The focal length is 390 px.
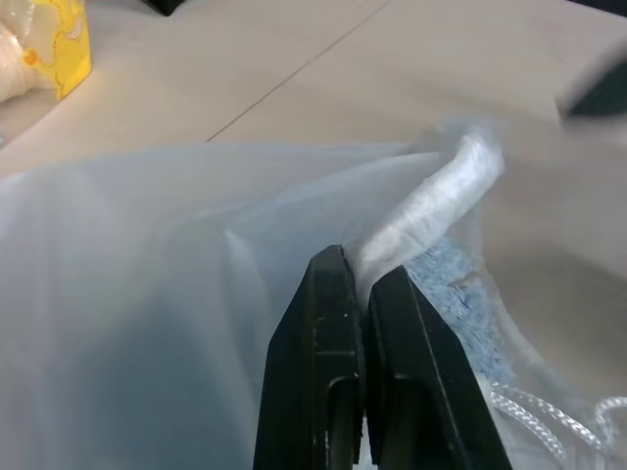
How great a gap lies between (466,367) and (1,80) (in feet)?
0.849

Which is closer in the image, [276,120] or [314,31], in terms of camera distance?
[276,120]

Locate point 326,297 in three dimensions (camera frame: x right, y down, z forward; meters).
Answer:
(0.002, 0.011, 0.069)

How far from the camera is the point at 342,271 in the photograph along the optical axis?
7.3 centimetres

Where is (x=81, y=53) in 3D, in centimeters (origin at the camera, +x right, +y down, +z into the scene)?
(-15.6, -12.4, 25.6)

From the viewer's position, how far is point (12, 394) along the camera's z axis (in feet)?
0.472

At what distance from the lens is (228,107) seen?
0.903ft

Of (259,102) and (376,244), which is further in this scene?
(259,102)

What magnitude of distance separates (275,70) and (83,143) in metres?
0.156

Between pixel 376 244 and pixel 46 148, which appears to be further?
pixel 46 148

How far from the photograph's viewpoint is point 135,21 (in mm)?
340

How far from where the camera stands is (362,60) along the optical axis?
1.103ft

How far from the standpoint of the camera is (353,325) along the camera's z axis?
65mm

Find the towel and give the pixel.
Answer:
(458, 287)

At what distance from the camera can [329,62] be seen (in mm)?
329

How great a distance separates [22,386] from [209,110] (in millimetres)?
197

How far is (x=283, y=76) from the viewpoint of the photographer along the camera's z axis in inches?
12.12

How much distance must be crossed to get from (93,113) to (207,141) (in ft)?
0.269
